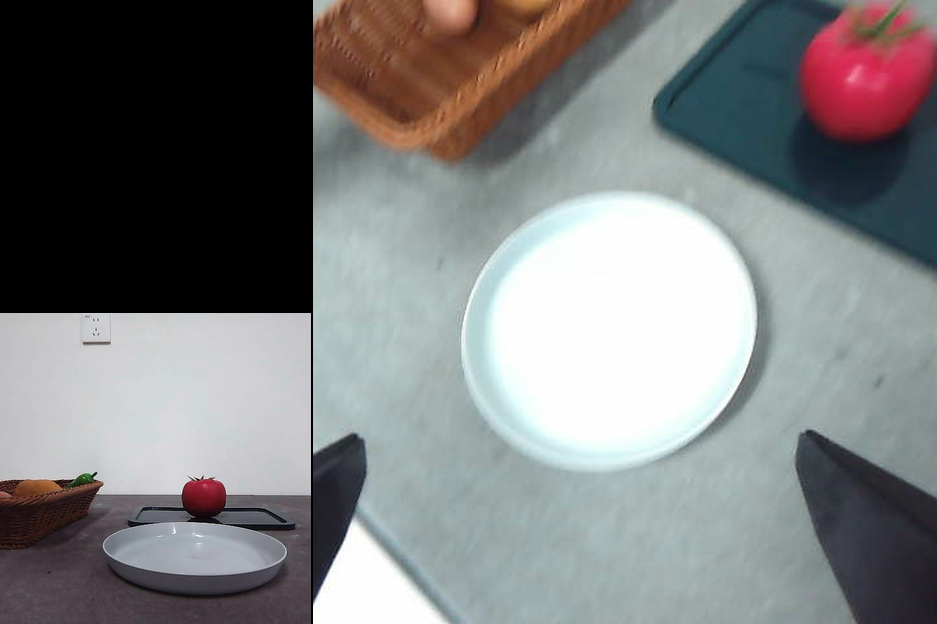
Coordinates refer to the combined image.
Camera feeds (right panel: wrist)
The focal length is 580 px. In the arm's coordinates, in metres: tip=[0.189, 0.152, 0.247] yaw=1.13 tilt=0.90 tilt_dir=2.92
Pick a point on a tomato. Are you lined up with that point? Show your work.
Tomato: at (868, 75)
Where the gripper would land if lowered vertically: (691, 561)
Offset right in the image ≈ 0.130 m
Offset up in the image ≈ 0.252 m
Image right, in the arm's axes = (cos(yaw), sin(yaw)) = (cos(1.13), sin(1.13)) = (0.427, 0.904)
Image up, in the arm's axes = (-sin(yaw), cos(yaw)) = (-0.904, 0.427)
Move = offset right * image right + offset up * image up = 0.130 * (0.427, 0.904) + 0.252 * (-0.904, 0.427) = (-0.172, 0.225) m
Goal = tip + move = (0.189, 0.152) + (-0.172, 0.225) = (0.017, 0.377) m
Length of the move = sqrt((-0.172)^2 + 0.225^2) = 0.283 m
Lined up (within 0.02 m)? 0.283 >= 0.02, so no
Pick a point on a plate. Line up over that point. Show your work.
Plate: at (609, 328)
Where the gripper would land if lowered vertically: (691, 561)
Offset right in the image ≈ -0.039 m
Offset up in the image ≈ 0.137 m
Image right, in the arm's axes = (cos(yaw), sin(yaw)) = (cos(1.13), sin(1.13)) = (0.427, 0.904)
Image up, in the arm's axes = (-sin(yaw), cos(yaw)) = (-0.904, 0.427)
Move = offset right * image right + offset up * image up = -0.039 * (0.427, 0.904) + 0.137 * (-0.904, 0.427) = (-0.141, 0.023) m
Goal = tip + move = (0.189, 0.152) + (-0.141, 0.023) = (0.048, 0.175) m
Length of the move = sqrt((-0.141)^2 + 0.023^2) = 0.143 m
Lined up already (within 0.02 m)? 0.143 >= 0.02, so no
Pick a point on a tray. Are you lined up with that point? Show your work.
Tray: at (935, 182)
Where the gripper would land if lowered vertically: (691, 561)
Offset right in the image ≈ 0.170 m
Offset up in the image ≈ 0.215 m
Image right, in the arm's axes = (cos(yaw), sin(yaw)) = (cos(1.13), sin(1.13)) = (0.427, 0.904)
Image up, in the arm's axes = (-sin(yaw), cos(yaw)) = (-0.904, 0.427)
Move = offset right * image right + offset up * image up = 0.170 * (0.427, 0.904) + 0.215 * (-0.904, 0.427) = (-0.122, 0.245) m
Goal = tip + move = (0.189, 0.152) + (-0.122, 0.245) = (0.067, 0.397) m
Length of the move = sqrt((-0.122)^2 + 0.245^2) = 0.274 m
Lined up (within 0.02 m)? 0.274 >= 0.02, so no
